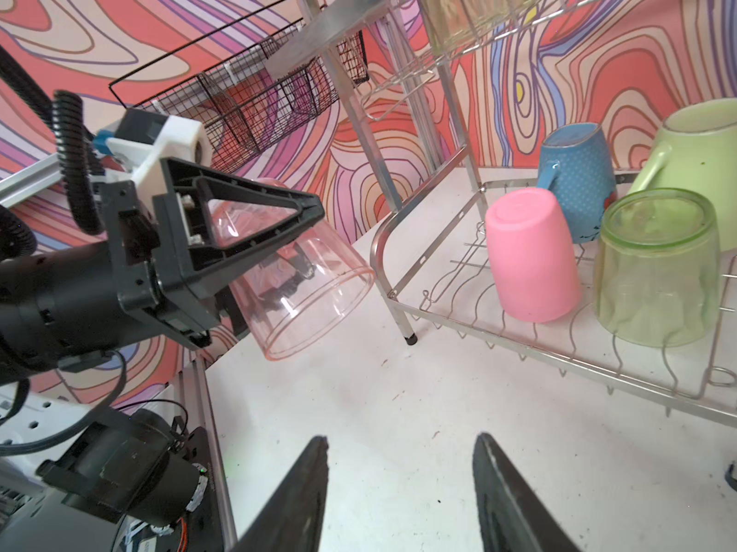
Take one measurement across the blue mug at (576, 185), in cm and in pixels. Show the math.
Actual size ≈ 12.0 cm
Edge pixels: (563, 126), (589, 241)
Size in pixels = sqrt((589 - 563)^2 + (241 - 126)^2) = 118 px
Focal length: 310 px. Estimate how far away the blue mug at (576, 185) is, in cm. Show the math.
Distance from the camera = focal length * actual size / size in pixels = 310 * 12.0 / 118 = 31.5 cm
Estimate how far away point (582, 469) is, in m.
0.249
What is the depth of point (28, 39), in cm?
41.8
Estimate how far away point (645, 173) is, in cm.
26.8
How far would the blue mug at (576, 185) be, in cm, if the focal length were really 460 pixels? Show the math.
Distance from the camera = focal length * actual size / size in pixels = 460 * 12.0 / 118 = 46.8 cm
